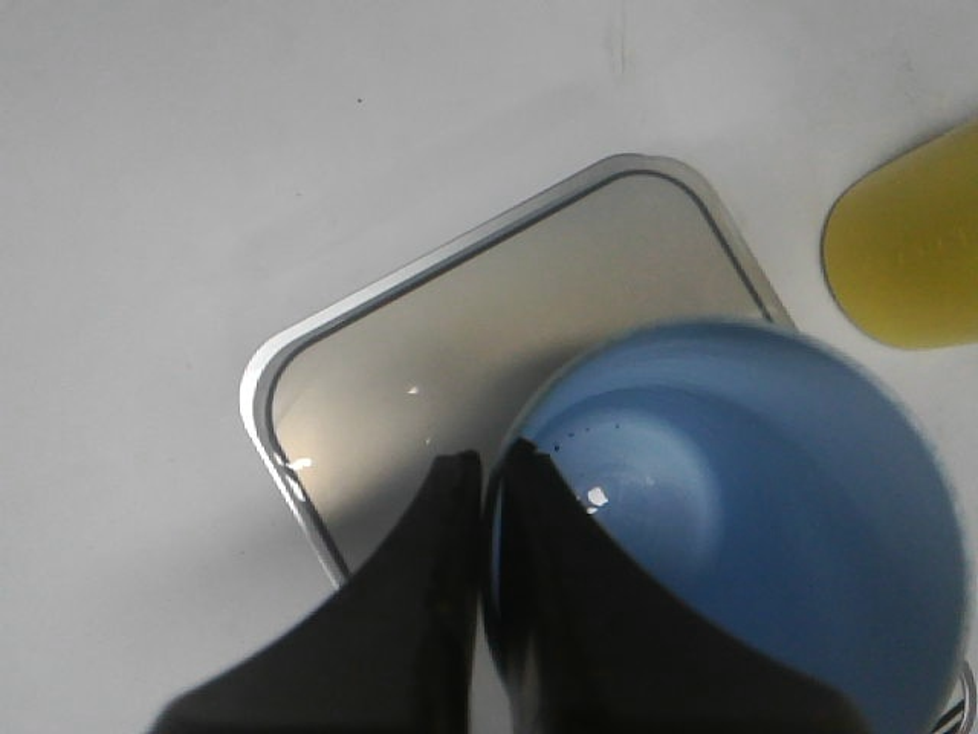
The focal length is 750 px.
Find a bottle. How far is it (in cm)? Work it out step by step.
Position in the image: (905, 245)
Endpoints: (899, 155), (899, 347)
Span in pixels = 347 - 155 = 192 px
Actual span ≈ 6.0 cm
Distance = focal length · actual span / span in pixels = 750 · 6.0 / 192 = 23.4 cm
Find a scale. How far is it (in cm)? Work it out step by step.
Position in the image: (457, 352)
Endpoints: (274, 479), (731, 217)
Span in pixels = √((731 - 274)² + (479 - 217)²) = 527 px
Actual span ≈ 14.0 cm
Distance = focal length · actual span / span in pixels = 750 · 14.0 / 527 = 19.9 cm
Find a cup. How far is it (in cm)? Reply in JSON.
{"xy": [749, 505], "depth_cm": 18.1}
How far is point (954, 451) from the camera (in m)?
0.25
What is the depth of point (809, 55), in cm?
26.0
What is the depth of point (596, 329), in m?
0.20
